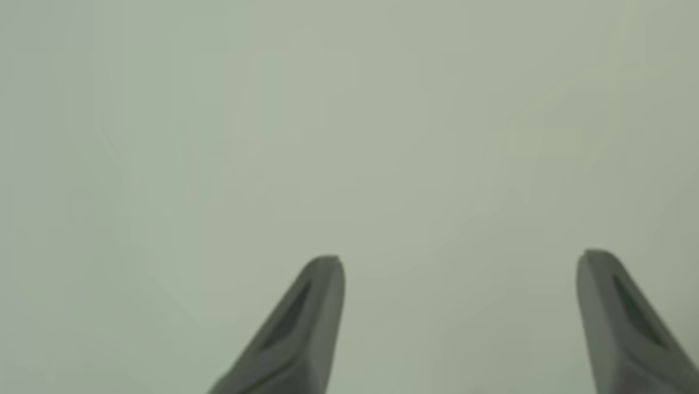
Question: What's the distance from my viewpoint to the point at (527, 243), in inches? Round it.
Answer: Approx. 20 in.

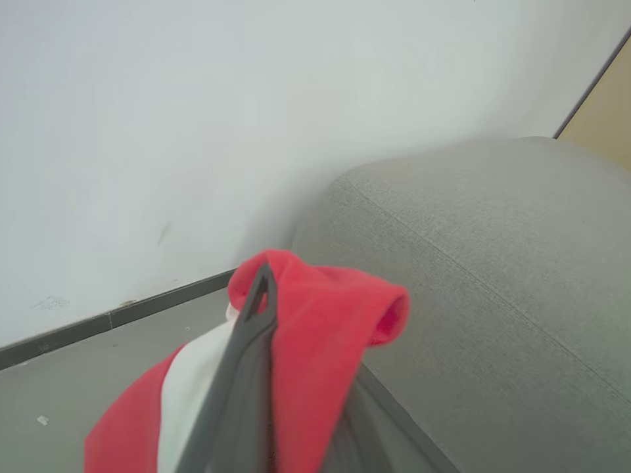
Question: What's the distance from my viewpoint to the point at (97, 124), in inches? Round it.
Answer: Approx. 13 in.

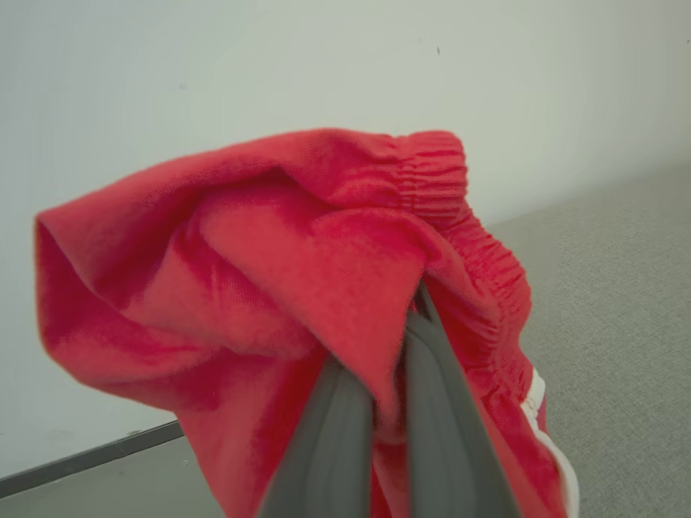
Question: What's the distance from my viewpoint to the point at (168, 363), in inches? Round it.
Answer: Approx. 4 in.

